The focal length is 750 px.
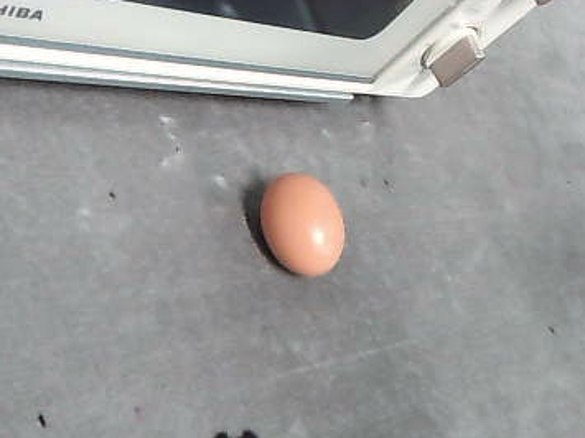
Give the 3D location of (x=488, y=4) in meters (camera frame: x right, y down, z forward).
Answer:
(0.114, -0.126, 0.463)

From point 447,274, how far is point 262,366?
0.19m

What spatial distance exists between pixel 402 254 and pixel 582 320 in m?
0.19

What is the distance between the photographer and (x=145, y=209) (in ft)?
1.24

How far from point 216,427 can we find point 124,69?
0.599ft

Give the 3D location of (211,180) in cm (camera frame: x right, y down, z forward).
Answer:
(-4.5, -2.2, 41.8)

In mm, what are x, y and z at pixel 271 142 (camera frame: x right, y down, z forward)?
(-13, -47, 467)

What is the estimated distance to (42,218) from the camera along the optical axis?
337 millimetres

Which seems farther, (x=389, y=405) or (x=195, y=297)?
(x=389, y=405)

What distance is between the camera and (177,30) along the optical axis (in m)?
0.37

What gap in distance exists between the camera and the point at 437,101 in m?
0.62

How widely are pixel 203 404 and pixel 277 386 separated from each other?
1.86 inches

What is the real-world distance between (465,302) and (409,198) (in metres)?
0.08

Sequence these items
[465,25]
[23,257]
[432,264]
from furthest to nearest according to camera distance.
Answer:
[432,264]
[465,25]
[23,257]

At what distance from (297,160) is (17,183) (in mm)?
188

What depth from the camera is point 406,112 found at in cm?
58.3

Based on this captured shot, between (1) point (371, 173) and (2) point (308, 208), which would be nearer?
(2) point (308, 208)

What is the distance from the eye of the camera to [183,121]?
1.402ft

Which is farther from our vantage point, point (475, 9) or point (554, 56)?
point (554, 56)

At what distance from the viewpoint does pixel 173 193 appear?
39.5cm

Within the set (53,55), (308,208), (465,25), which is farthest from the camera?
(465,25)

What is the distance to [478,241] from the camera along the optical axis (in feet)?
1.83

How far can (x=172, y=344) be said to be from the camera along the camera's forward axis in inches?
13.63
